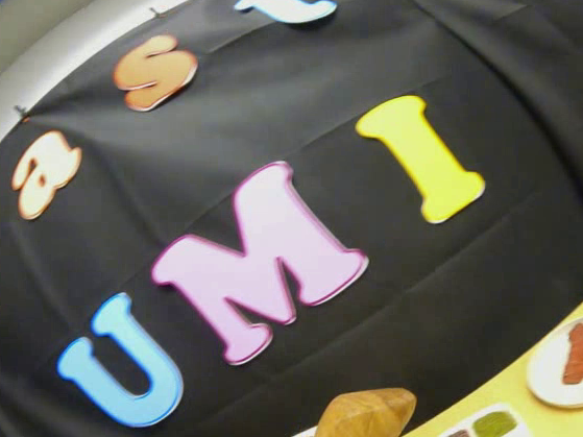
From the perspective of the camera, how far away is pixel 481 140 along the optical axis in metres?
0.695

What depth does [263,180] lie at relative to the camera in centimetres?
67.9

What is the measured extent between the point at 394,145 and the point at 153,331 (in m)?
0.686

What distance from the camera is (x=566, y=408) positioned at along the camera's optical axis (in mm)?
286

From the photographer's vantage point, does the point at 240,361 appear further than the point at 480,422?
Yes

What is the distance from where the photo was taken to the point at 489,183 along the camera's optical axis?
676 mm

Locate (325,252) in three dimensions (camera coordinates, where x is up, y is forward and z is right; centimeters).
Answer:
(-7.6, 65.2, 6.8)

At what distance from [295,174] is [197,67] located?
439mm

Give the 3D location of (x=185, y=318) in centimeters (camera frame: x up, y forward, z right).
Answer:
(-22.3, 63.8, -22.6)

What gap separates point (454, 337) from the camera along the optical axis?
0.614m

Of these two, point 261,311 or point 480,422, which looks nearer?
point 480,422

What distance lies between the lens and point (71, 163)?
70.5cm

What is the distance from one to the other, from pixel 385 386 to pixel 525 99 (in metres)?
0.901

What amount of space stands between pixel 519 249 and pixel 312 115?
58.9cm

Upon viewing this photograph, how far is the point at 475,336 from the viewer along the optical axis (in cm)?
61.2

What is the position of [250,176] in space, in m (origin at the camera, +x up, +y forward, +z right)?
(0.099, 0.683, -0.084)

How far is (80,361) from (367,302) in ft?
2.311

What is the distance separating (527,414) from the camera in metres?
0.336

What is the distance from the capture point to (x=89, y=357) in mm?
628

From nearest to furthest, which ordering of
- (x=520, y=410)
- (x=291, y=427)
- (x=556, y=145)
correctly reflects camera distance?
1. (x=520, y=410)
2. (x=291, y=427)
3. (x=556, y=145)

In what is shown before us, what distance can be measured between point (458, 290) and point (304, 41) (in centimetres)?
79.4

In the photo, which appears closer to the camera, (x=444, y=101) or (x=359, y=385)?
(x=359, y=385)

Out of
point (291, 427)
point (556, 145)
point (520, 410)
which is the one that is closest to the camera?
point (520, 410)
